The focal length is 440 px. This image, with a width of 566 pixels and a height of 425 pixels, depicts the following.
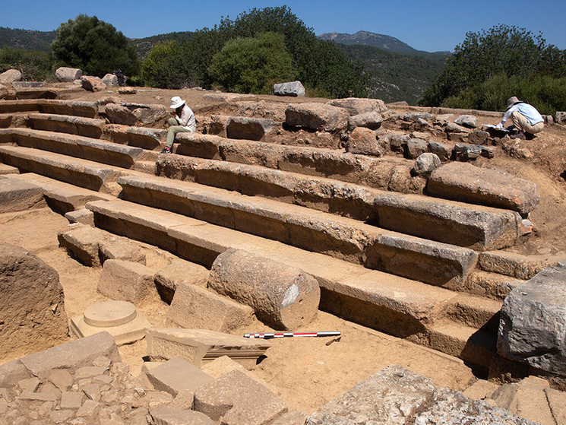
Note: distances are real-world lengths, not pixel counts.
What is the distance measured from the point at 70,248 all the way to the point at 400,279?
14.5ft

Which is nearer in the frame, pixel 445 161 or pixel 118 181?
pixel 445 161

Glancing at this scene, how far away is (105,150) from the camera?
834 centimetres

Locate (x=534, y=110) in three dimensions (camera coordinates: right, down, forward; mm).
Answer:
(3207, -1298, 5579)

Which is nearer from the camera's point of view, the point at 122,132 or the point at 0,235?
the point at 0,235

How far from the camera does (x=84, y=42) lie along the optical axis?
32.5m

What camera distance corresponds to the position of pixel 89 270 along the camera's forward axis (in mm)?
5627

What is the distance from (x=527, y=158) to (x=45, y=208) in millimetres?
7542

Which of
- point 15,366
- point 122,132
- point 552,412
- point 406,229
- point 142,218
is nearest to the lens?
point 552,412

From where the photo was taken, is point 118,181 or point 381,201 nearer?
point 381,201

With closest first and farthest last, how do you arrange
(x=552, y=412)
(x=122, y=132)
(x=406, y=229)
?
1. (x=552, y=412)
2. (x=406, y=229)
3. (x=122, y=132)

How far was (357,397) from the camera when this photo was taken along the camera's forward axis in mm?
2326

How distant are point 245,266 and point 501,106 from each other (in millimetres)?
9472

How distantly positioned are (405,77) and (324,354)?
75.1 m

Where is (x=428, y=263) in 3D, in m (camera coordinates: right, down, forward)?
(1.32, 0.46, 3.98)

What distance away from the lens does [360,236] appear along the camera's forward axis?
4421mm

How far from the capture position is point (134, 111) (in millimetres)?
8737

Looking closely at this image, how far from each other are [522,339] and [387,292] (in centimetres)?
116

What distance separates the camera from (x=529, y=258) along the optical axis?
374 centimetres

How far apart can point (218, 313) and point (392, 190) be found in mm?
2423

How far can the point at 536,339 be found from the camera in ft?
9.19

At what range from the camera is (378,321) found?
390 centimetres

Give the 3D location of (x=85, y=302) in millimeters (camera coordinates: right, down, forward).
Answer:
(-2172, 994, 4814)
